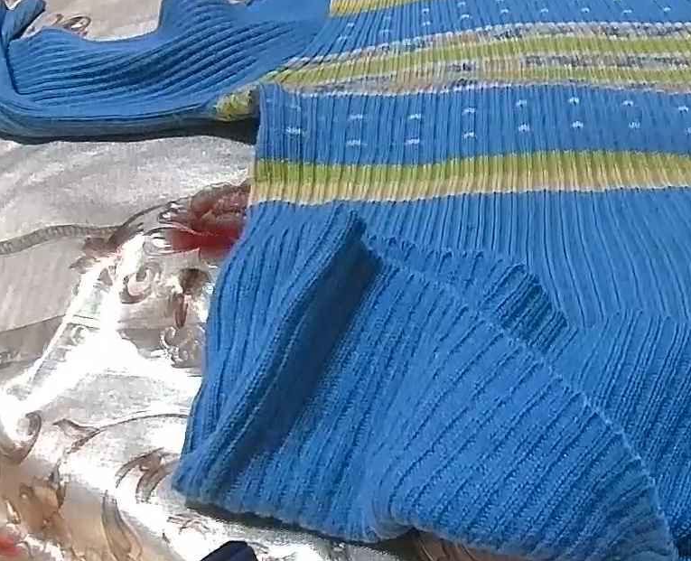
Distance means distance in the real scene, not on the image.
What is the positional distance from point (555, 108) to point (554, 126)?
0.037ft

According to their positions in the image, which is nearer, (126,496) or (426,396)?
(426,396)

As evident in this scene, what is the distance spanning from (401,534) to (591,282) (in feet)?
0.299

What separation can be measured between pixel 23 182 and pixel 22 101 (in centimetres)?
5.7

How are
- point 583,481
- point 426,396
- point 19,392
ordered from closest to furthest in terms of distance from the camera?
1. point 583,481
2. point 426,396
3. point 19,392

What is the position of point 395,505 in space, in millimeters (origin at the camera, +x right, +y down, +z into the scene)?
(11, 53, 152)

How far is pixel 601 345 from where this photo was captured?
0.160 meters

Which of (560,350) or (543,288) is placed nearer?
(560,350)

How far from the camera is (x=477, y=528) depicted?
140mm

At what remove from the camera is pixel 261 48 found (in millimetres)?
316

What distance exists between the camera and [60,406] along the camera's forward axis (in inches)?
8.38

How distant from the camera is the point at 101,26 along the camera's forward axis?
399mm

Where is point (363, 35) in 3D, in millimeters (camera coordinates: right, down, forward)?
(5, -122, 322)

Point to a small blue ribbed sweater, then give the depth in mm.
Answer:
[612, 201], 218 mm

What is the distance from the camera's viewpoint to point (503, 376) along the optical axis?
0.155 metres

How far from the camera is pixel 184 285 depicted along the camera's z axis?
23.2 cm

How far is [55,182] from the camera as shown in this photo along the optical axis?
0.300 meters

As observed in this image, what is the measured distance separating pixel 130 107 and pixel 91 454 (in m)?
0.183
